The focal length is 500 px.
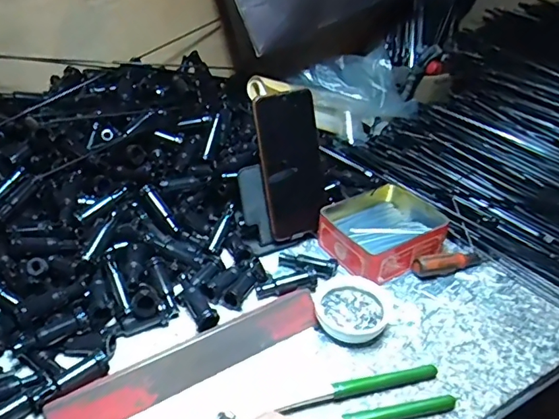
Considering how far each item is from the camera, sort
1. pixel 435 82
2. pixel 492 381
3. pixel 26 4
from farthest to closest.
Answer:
pixel 435 82 > pixel 26 4 > pixel 492 381

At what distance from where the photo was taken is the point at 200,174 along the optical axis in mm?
623

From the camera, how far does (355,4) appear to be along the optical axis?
2.654ft

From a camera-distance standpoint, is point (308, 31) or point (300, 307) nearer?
point (300, 307)

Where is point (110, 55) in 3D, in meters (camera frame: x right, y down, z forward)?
(-0.255, -0.232, 0.734)

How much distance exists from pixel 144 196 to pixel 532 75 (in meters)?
0.538

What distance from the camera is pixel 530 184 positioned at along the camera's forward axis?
0.616m

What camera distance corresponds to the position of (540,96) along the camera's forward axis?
0.685 m

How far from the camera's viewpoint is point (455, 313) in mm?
526

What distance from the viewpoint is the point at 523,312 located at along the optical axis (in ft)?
1.736

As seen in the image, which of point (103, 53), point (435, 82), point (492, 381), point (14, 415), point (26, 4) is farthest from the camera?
point (435, 82)

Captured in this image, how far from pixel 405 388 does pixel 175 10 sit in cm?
58.9

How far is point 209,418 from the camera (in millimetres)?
413

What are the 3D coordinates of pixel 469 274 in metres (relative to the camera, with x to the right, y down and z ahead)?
(0.213, 0.073, 0.570)

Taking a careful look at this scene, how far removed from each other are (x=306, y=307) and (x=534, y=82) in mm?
455

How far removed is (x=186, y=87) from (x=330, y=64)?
28.6cm

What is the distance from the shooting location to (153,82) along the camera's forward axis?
66.5cm

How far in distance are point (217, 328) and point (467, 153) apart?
15.73 inches

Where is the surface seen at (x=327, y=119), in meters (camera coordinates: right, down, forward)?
(0.074, -0.139, 0.771)

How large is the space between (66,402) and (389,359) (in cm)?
28.8

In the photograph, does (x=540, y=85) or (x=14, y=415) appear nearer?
(x=14, y=415)

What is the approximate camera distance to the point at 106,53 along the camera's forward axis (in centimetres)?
72.9

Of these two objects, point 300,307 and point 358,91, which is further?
point 358,91
